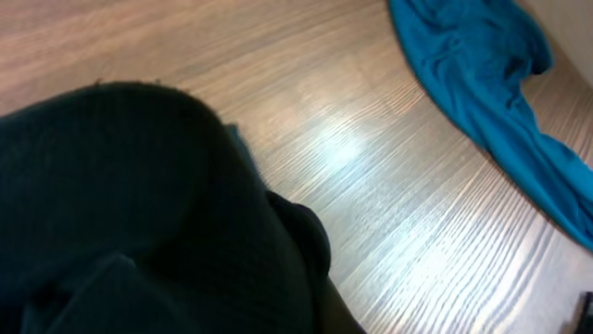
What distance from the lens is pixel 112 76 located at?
25.2 centimetres

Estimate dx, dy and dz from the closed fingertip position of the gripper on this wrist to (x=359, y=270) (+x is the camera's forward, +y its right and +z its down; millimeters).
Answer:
(192, 60, 64)

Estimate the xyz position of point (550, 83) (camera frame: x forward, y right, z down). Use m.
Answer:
(0.530, 0.452, -0.149)

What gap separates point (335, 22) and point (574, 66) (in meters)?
0.54

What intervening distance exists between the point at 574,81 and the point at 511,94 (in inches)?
9.61

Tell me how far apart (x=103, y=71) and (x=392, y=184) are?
0.972 ft

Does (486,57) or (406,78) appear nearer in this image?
(406,78)

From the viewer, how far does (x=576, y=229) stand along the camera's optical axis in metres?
0.43

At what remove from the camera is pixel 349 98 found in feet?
1.12

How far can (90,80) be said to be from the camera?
0.801 ft

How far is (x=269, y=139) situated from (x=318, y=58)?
0.397 feet

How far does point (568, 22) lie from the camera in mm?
564

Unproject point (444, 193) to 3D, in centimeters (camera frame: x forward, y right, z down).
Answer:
(35.7, 17.5, 3.0)

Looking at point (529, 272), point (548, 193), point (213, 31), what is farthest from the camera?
point (548, 193)

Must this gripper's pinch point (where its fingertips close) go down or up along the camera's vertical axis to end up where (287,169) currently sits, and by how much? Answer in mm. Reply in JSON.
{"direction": "up", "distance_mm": 32}

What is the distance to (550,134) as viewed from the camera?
0.48 m

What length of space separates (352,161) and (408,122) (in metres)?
0.10

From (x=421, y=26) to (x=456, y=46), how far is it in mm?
57

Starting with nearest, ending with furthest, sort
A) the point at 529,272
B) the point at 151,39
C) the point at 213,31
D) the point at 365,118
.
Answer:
1. the point at 151,39
2. the point at 213,31
3. the point at 365,118
4. the point at 529,272

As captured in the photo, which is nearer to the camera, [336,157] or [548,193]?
[336,157]

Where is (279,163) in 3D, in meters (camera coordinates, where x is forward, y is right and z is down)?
(0.287, -0.017, -0.004)

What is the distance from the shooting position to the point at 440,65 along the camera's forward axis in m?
0.39

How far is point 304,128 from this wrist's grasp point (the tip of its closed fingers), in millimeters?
226

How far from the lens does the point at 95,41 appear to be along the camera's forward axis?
25.5 cm

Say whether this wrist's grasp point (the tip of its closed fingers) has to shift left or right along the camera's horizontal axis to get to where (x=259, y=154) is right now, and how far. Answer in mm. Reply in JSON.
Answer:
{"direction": "left", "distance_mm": 34}

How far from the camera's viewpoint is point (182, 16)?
0.29m
